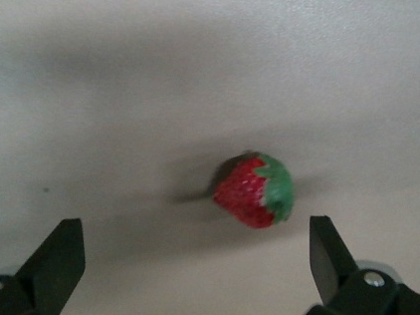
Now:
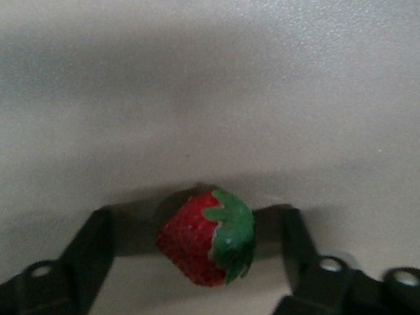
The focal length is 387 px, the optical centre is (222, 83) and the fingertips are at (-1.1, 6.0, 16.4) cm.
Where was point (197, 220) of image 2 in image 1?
[249, 176]
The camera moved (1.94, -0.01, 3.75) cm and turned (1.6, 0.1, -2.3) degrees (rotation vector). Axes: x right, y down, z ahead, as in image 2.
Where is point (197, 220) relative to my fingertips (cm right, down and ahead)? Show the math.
Same point in image 1: (249, 176)
Lens distortion: small
Corrected for the turn = (249, 176) rotated by (-1.6, -0.1, 2.3) degrees = (245, 189)
Shift in x = 245 - 197 = 48 px
Pixels from centre = 245 - 222 = 23 px
Depth = (focal length * move right - pixels from centre * move ahead) / shift = (387 * 1.94 - 23 * 3.75) / 48 = (750.78 - 86.25) / 48 = 664.53 / 48 = 13.8 cm
Right of the camera = (x - centre x) * depth / focal length = (197 - 222) * 13.8 / 387 = -0.9 cm
Down from the camera = (y - centre y) * depth / focal length = (220 - 83) * 13.8 / 387 = 4.9 cm
From the fingertips = (right, down, depth) - fingertips = (-0.9, 4.9, 13.8) - (-1.1, 6.0, 16.4) = (0.2, -1.1, -2.6) cm
Between the fingers? maybe
